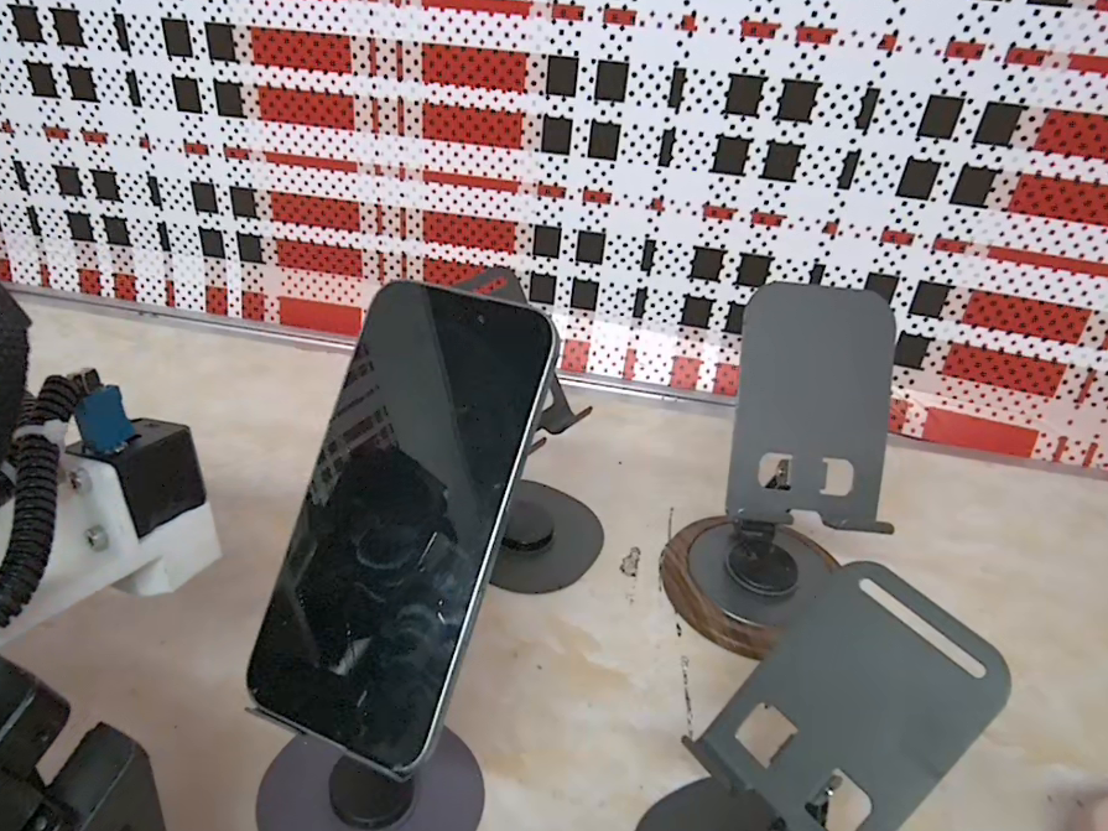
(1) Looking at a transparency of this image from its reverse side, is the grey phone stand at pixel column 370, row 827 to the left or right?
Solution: Right
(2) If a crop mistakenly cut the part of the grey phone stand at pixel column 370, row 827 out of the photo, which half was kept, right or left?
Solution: Right
